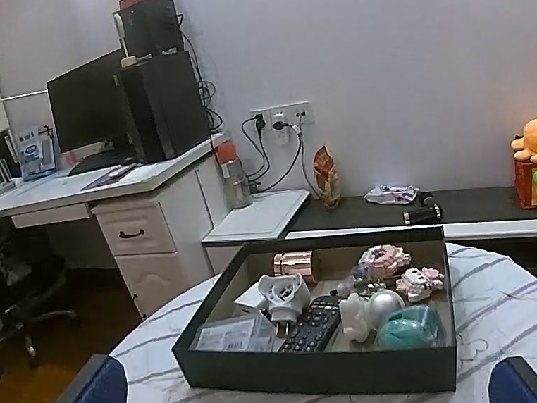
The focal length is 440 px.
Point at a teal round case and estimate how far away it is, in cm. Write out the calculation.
Location: (409, 326)
Opposite edges: (379, 329), (441, 325)
Size in the image = √((441 − 379)² + (329 − 325)²) = 62 px
True size ≈ 6.0 cm
Depth = focal length × true size ÷ size in the image = 440 × 6.0 ÷ 62 = 42.6 cm
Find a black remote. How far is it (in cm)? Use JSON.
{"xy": [310, 323], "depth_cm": 48.3}
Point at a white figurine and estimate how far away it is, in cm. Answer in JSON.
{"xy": [359, 312], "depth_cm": 43.9}
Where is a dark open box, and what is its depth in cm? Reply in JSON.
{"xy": [321, 375], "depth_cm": 38.9}
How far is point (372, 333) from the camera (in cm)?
45.8
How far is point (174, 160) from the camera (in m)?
1.443
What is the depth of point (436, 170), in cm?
155.8
